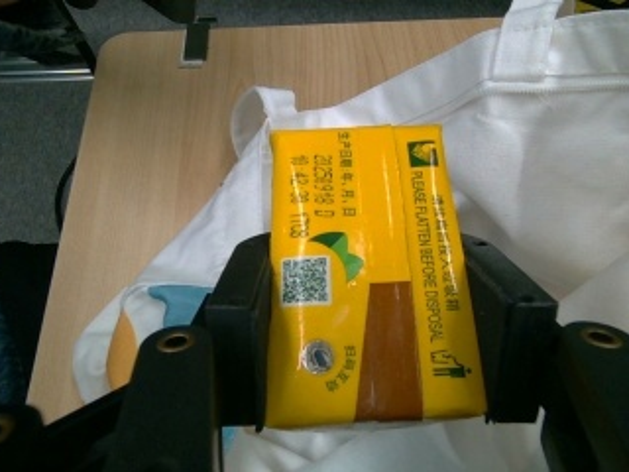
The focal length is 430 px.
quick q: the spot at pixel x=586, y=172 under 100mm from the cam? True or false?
False.
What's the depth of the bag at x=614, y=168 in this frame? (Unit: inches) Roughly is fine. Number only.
8
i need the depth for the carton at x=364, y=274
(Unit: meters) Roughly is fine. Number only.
0.08
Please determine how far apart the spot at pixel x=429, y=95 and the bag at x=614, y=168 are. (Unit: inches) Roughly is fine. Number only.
4
